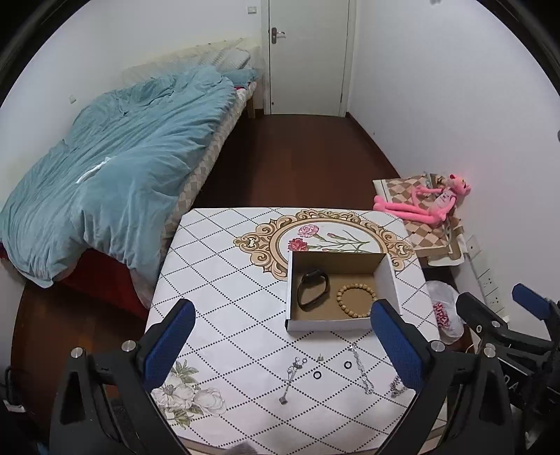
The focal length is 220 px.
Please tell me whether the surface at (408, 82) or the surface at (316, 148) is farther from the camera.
the surface at (316, 148)
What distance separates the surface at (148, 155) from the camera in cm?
43 centimetres
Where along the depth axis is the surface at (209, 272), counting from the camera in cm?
40 centimetres
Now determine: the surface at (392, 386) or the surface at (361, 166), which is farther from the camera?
the surface at (361, 166)
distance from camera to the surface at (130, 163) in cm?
39 centimetres
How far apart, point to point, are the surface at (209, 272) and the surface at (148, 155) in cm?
33 centimetres
